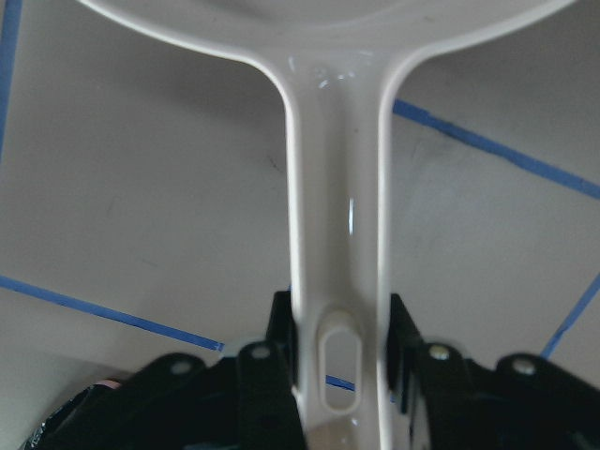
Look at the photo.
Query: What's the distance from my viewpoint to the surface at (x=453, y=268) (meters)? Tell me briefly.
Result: The surface at (x=453, y=268) appears at a camera distance of 0.342 m.
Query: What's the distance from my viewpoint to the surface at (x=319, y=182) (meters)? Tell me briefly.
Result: The surface at (x=319, y=182) appears at a camera distance of 0.148 m.
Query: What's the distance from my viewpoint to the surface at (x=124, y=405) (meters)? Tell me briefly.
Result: The surface at (x=124, y=405) appears at a camera distance of 0.089 m.
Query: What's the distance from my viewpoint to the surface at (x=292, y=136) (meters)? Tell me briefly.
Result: The surface at (x=292, y=136) appears at a camera distance of 0.144 m.
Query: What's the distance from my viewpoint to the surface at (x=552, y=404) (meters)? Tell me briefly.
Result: The surface at (x=552, y=404) appears at a camera distance of 0.093 m.
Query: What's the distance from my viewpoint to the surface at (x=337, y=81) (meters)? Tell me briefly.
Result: The surface at (x=337, y=81) appears at a camera distance of 0.146 m.
